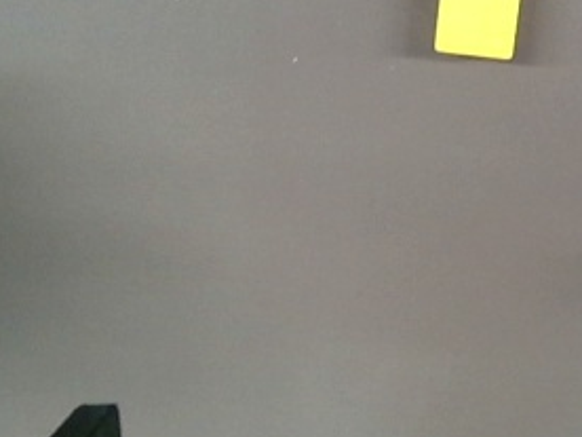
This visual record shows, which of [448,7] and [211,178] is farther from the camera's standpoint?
[211,178]

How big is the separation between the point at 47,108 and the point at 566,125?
0.371 meters

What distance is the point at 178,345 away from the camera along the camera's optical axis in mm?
662

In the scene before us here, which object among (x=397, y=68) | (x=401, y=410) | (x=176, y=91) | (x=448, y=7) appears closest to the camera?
(x=448, y=7)

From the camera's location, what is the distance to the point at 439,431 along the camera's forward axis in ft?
2.114

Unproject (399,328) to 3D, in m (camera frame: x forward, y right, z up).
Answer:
(0.622, 0.083, -0.082)

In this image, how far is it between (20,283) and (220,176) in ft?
0.602

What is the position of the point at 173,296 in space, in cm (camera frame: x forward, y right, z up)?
(64.8, -8.6, -5.8)

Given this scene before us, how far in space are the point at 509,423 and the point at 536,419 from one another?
21 millimetres

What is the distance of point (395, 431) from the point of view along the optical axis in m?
0.652

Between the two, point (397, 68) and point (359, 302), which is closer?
point (397, 68)

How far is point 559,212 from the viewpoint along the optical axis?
22.32 inches

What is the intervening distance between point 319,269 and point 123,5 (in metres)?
0.234

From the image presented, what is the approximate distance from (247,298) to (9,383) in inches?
8.28

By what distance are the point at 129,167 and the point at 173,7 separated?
0.404ft

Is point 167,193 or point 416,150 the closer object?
point 416,150

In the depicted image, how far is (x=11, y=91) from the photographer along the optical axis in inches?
24.30

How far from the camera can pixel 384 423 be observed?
651 mm

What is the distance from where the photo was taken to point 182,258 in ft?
2.086

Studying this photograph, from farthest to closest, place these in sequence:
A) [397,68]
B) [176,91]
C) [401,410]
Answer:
[401,410] > [176,91] > [397,68]

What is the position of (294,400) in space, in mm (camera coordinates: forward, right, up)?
(659, 5, -140)

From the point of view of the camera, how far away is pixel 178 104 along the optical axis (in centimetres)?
59.6

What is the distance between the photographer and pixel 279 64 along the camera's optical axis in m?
0.571
